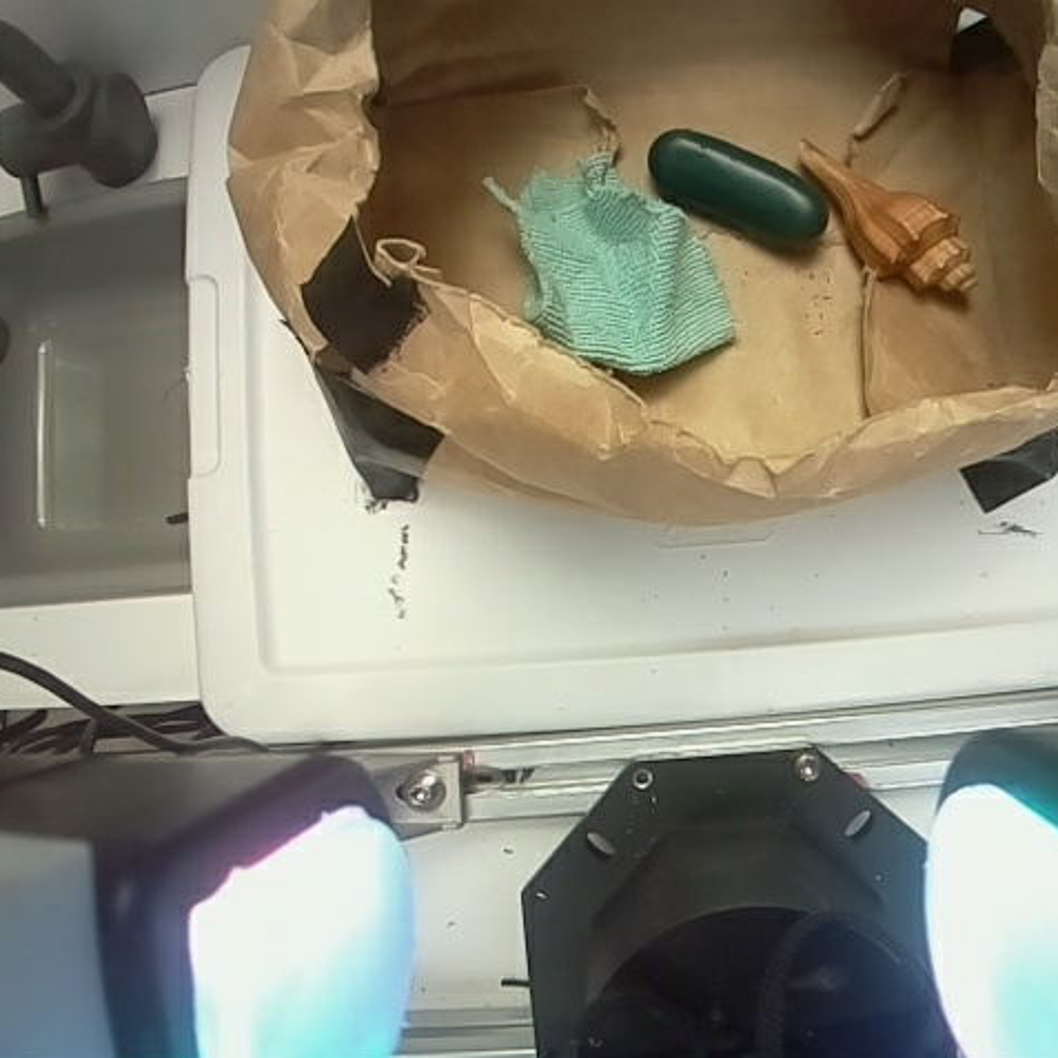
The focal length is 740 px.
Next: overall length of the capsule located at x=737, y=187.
Approx. 73 millimeters

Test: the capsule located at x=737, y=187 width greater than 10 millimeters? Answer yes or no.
Yes

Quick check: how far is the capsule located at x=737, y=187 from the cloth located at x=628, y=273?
Approx. 55 millimeters

